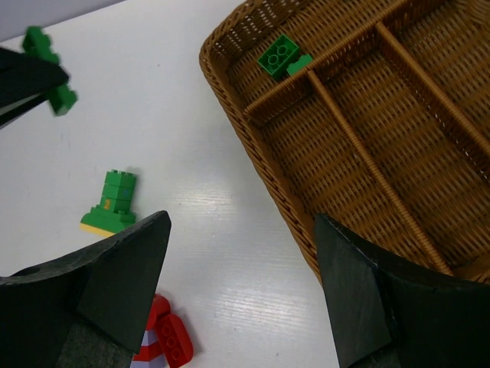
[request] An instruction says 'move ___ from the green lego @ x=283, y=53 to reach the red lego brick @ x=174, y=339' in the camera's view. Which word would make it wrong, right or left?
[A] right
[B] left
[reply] A
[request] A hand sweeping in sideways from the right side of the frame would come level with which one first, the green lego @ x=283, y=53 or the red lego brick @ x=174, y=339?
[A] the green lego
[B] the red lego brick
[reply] A
